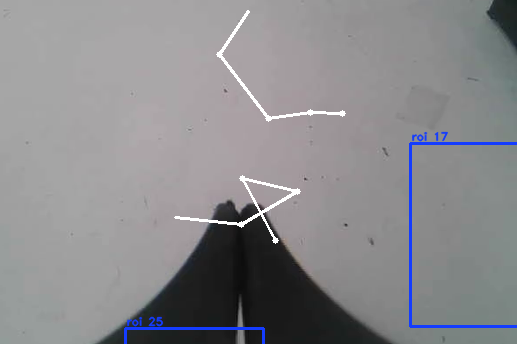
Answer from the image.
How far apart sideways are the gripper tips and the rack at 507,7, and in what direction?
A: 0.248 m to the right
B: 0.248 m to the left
A
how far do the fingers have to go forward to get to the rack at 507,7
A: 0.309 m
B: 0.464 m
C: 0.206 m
A
